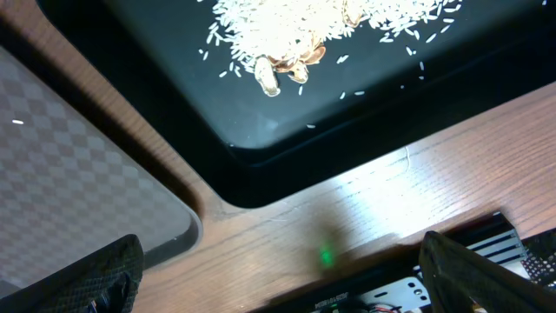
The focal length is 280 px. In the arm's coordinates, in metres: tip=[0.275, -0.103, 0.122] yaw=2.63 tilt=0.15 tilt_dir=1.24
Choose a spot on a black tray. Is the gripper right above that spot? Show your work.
Black tray: pixel (238, 133)
Where the gripper would land: (271, 104)
Gap right in the image ≈ -0.026 m
Gap up in the image ≈ -0.025 m
Image right, in the arm's axes = (cos(yaw), sin(yaw)) = (cos(2.63), sin(2.63)) = (-0.872, 0.490)
Image up, in the arm's axes = (-sin(yaw), cos(yaw)) = (-0.490, -0.872)
Move = gap right × image right + gap up × image up = -0.026 × (-0.872, 0.490) + (-0.025) × (-0.490, -0.872) = (0.035, 0.009) m
Target = tip + move = (0.275, -0.103) + (0.035, 0.009) = (0.310, -0.094) m
Distance to move = √(0.035² + 0.009²) = 0.036 m
Lined up (within 0.02 m)? 0.036 ≥ 0.02, so no
